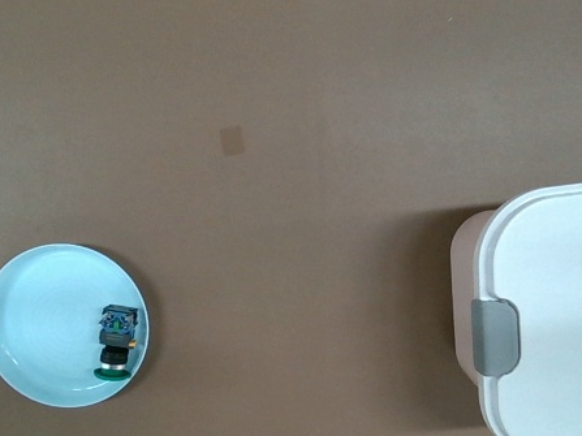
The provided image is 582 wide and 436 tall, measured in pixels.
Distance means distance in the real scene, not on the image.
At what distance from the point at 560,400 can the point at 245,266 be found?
1.066 feet

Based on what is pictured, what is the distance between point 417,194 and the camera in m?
0.567

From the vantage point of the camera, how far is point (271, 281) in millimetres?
561

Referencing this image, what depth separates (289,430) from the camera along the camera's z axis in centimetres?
57.0

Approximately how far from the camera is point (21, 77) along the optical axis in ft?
1.754

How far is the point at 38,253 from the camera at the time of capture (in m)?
0.531

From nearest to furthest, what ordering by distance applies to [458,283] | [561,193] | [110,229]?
[561,193]
[458,283]
[110,229]

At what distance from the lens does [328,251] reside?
0.564 meters

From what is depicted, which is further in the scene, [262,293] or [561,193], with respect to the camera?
[262,293]

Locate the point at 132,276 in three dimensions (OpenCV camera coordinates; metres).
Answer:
(-0.178, 0.065, 0.551)

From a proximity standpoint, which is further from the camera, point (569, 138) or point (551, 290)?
point (569, 138)

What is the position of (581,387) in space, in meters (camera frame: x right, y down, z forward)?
(0.243, 0.142, 0.423)

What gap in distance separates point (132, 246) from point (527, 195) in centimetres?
39.2

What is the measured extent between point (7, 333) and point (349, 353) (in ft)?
1.271

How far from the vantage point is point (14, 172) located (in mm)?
538

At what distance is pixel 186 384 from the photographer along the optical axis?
560mm

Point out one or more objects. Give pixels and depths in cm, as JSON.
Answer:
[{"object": "light blue plate", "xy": [39, 320], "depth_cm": 54.4}]

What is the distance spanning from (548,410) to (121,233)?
17.63 inches
